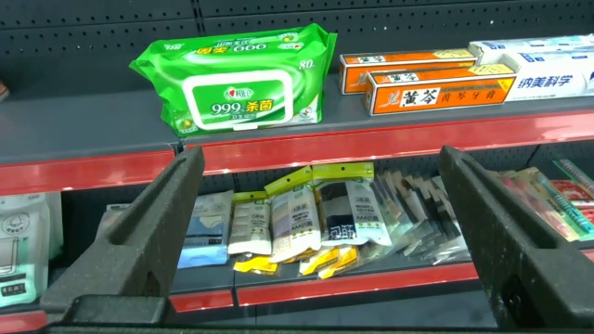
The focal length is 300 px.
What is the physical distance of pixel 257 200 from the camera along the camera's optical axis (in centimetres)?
81.5

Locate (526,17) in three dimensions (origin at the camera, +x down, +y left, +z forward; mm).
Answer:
(-314, -480, 611)

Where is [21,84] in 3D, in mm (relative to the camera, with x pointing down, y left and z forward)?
(-138, 451, 487)

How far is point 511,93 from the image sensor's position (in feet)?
1.333

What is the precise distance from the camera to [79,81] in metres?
0.494

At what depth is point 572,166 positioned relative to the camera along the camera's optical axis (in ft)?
2.887

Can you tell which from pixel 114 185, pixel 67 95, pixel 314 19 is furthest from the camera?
pixel 314 19

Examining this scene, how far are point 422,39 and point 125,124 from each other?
54.7 cm

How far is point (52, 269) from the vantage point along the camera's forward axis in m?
0.703

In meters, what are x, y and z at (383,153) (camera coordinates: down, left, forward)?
(-0.019, -0.119, 0.403)

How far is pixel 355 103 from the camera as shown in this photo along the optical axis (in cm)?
42.5

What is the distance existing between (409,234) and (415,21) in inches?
19.91

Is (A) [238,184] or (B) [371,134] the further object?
(A) [238,184]

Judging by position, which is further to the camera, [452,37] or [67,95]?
[452,37]

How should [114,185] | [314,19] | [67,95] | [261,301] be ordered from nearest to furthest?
[114,185] < [67,95] < [314,19] < [261,301]

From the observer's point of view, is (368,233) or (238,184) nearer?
(368,233)

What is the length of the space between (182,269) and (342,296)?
43.2 cm

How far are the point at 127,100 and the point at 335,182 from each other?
0.511 metres

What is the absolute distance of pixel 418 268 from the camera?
771 millimetres

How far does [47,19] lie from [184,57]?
421 mm

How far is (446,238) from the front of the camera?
79.8cm

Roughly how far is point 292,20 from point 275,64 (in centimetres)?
30.5

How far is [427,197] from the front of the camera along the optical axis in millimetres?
862
